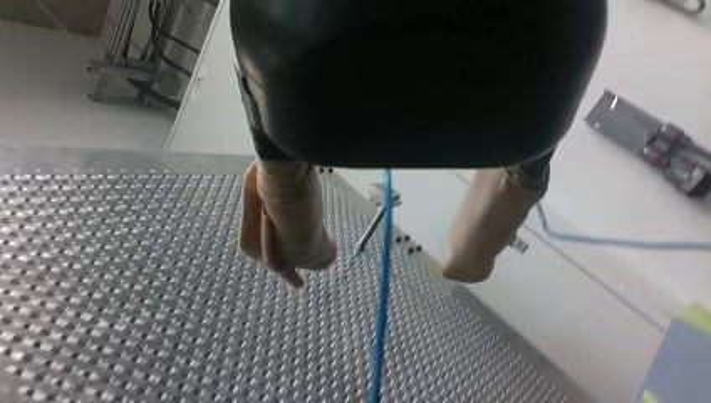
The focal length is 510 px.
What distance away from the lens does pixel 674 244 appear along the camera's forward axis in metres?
1.254

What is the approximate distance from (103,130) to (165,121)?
351 millimetres

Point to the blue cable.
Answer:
(383, 284)

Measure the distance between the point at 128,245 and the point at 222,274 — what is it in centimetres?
10.1

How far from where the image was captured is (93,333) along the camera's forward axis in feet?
1.403

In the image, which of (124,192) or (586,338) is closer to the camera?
(124,192)

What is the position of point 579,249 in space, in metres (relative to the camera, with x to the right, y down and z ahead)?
(0.533, 0.078, 1.250)

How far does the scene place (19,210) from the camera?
19.64 inches

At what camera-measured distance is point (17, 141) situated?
1657mm

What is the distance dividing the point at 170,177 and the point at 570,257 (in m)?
0.951

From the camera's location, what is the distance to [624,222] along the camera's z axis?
4.310ft

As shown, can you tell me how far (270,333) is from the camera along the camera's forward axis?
1.754ft

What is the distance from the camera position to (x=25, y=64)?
2077mm

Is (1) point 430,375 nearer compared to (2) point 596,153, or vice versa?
(1) point 430,375

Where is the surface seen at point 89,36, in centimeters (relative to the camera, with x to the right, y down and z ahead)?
(-136.1, -90.8, 256.1)

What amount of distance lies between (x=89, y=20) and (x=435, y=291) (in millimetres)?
2485

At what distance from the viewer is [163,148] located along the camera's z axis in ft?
6.824

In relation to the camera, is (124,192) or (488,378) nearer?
(124,192)
